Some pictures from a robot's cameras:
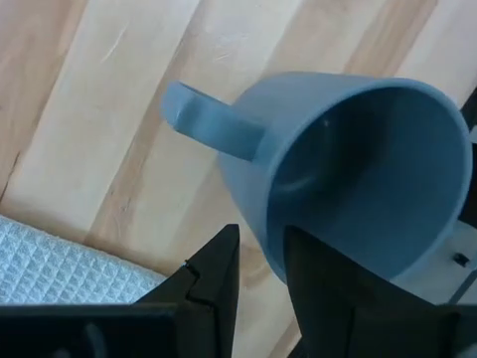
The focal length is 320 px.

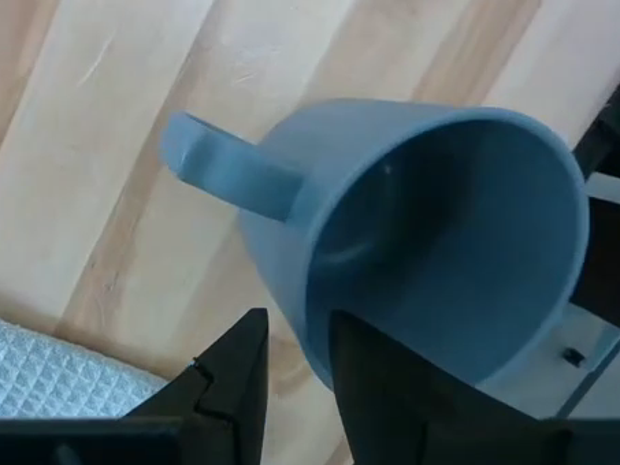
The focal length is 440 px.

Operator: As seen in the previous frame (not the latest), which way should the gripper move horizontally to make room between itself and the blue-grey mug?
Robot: left
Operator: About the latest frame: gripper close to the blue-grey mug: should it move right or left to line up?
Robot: right
